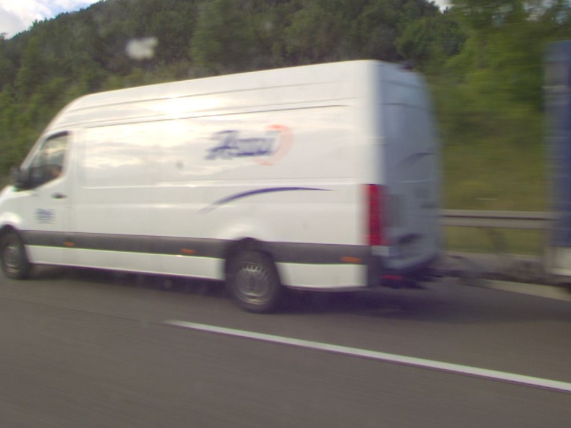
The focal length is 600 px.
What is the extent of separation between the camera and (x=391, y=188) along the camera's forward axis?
223 inches

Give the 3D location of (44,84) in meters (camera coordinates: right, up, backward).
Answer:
(-18.02, 9.34, -44.40)

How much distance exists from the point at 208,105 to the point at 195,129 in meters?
0.31

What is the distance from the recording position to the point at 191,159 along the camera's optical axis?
23.0ft

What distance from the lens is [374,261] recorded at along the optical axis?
5636 mm

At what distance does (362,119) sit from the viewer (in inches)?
231

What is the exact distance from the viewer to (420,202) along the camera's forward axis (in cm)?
553

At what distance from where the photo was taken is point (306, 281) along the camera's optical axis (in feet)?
20.4

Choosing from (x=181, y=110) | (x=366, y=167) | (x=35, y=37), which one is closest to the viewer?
(x=366, y=167)

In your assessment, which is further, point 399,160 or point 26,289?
point 26,289

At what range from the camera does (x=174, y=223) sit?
23.3ft

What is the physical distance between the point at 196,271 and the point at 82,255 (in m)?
1.98

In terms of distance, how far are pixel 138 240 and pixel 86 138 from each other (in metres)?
1.68

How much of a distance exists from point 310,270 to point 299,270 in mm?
123

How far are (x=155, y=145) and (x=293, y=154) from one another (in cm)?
200

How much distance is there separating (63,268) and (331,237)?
4166 mm

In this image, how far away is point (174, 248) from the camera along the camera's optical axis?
7109mm

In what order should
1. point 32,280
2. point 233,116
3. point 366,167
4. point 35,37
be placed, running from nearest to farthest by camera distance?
1. point 366,167
2. point 233,116
3. point 32,280
4. point 35,37

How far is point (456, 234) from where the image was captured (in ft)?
17.8

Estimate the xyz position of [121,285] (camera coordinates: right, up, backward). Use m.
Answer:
(-2.21, -0.92, -8.19)

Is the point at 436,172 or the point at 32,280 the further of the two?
the point at 32,280

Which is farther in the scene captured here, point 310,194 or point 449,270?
point 310,194

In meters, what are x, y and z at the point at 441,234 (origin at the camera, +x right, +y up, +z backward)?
(1.40, -0.17, -5.43)
